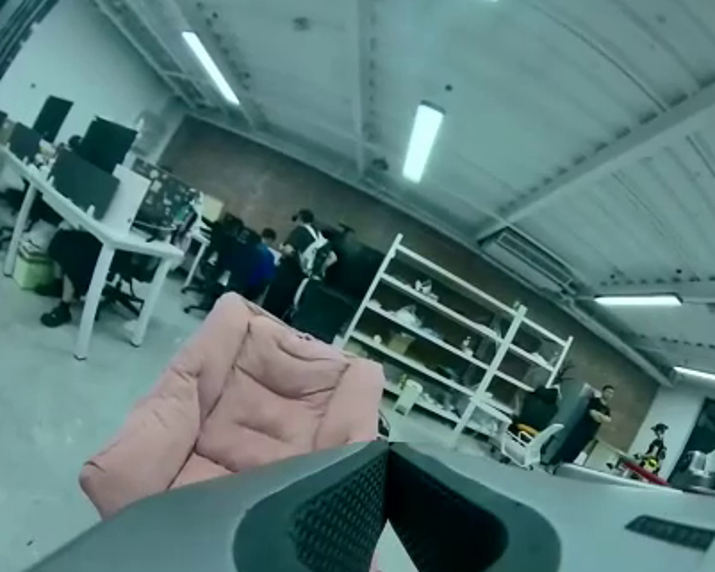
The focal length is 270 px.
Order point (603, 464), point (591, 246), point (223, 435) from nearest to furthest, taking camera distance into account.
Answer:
1. point (223, 435)
2. point (591, 246)
3. point (603, 464)

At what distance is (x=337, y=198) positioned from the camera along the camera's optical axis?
155.66 inches

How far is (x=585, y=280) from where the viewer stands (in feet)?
9.72

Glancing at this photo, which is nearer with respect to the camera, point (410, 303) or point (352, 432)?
point (352, 432)

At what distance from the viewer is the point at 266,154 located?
13.300ft

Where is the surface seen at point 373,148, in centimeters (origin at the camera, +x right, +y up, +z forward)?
(16.3, 158.6, 295.2)

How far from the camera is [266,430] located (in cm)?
75.2

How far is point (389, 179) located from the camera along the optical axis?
12.477 feet

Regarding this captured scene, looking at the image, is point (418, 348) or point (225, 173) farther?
point (225, 173)

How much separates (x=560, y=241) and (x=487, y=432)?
2.62 meters

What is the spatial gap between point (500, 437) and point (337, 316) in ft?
7.30

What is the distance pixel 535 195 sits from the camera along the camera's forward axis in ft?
7.64

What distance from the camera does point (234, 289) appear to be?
8.936 feet

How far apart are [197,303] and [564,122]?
13.113ft

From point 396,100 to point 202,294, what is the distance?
314.1 cm

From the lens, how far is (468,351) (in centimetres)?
327.9

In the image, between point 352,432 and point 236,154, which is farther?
point 236,154

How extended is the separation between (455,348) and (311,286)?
2.05 m

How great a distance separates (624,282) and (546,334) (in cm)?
123.6

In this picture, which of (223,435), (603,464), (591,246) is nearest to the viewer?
(223,435)

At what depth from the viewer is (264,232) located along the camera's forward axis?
323.3 cm

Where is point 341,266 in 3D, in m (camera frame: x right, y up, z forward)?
(-0.207, 0.253, 3.457)

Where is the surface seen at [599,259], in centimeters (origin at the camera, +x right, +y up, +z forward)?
(289.9, 38.0, 252.5)
